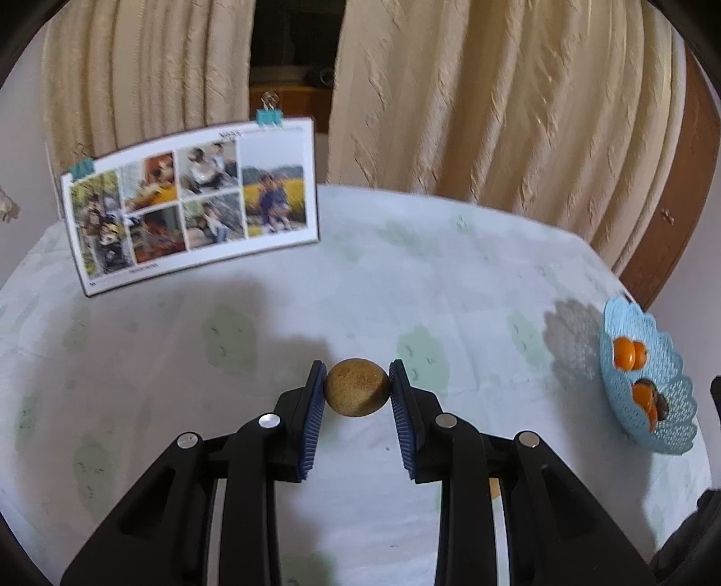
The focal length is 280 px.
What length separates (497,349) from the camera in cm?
22.8

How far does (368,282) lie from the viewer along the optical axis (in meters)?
0.271

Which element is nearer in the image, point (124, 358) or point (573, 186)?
point (124, 358)

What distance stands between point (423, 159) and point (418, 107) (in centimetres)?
11.2

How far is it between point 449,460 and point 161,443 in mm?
177

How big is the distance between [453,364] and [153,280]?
0.303 metres

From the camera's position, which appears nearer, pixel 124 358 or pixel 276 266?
pixel 124 358

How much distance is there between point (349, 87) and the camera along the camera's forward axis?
1.412ft

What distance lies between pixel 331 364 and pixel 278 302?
78 mm

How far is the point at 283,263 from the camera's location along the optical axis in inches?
10.96

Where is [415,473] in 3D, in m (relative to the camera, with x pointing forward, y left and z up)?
(0.065, -0.016, -0.049)

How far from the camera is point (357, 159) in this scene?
57.0cm

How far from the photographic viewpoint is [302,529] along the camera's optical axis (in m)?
0.113

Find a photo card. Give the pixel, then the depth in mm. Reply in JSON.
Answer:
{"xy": [194, 210], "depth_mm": 233}

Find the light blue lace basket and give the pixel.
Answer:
(672, 406)

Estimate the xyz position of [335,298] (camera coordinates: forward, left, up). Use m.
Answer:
(0.250, 0.020, -0.001)

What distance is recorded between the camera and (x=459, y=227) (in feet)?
1.255

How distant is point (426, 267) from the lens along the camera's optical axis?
300mm

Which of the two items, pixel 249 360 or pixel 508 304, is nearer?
pixel 249 360

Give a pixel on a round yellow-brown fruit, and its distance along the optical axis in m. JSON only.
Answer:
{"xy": [357, 386], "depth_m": 0.109}
